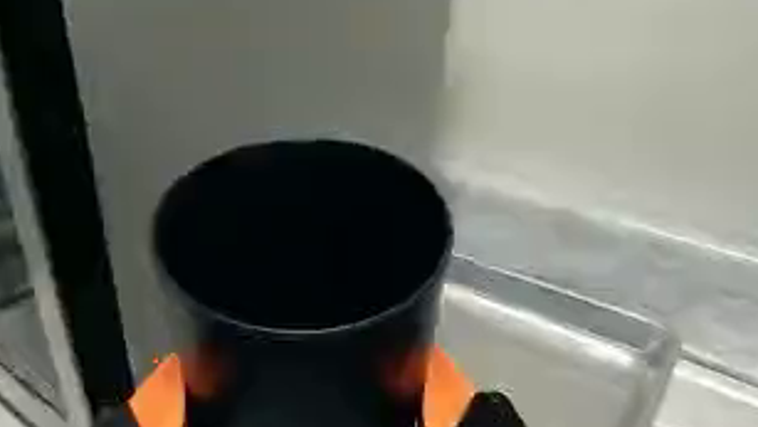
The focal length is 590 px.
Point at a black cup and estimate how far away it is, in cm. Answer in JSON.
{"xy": [302, 250], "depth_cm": 20.5}
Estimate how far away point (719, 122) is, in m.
0.450
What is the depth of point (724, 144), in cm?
45.4
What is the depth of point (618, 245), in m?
0.510
